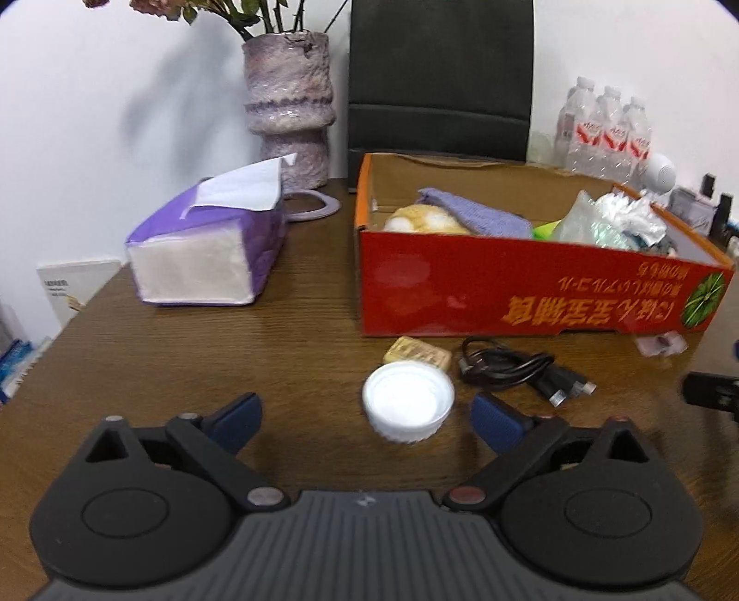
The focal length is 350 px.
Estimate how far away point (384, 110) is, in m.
0.41
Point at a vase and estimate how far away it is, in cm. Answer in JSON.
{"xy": [286, 67], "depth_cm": 36.4}
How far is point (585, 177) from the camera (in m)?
0.35
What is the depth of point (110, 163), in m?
0.55
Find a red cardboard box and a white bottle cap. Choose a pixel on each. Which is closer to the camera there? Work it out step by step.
Red cardboard box: at (421, 285), depth ~ 18.9 cm
White bottle cap: at (409, 397), depth ~ 15.6 cm
Comparison: 15.6 < 18.9
Closer to the camera: white bottle cap
